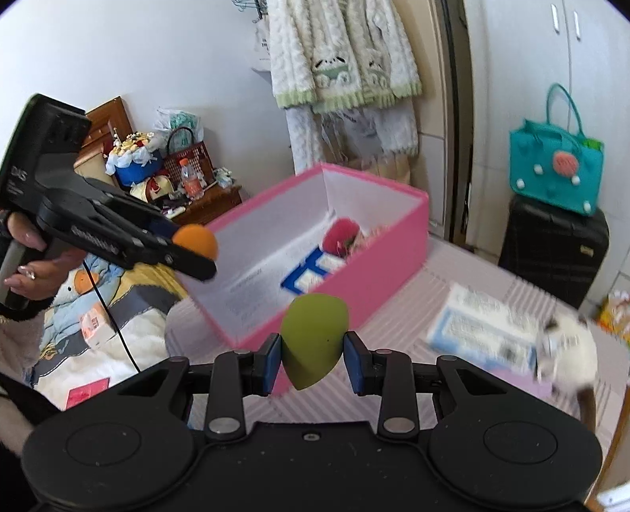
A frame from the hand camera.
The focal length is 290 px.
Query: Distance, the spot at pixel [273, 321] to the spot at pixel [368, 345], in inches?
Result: My estimate is 5.4 in.
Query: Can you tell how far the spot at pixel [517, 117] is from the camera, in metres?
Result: It's roughly 0.727 m from the lens.
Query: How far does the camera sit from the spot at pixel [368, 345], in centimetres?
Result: The camera is 32.4 cm from the spot at pixel [368, 345].
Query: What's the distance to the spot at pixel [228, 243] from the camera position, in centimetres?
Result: The spot at pixel [228, 243] sits about 41.5 cm away.
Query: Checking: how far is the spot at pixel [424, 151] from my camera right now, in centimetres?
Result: The camera is 122.8 cm from the spot at pixel [424, 151].
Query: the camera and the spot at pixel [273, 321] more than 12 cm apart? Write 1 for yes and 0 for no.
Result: 1
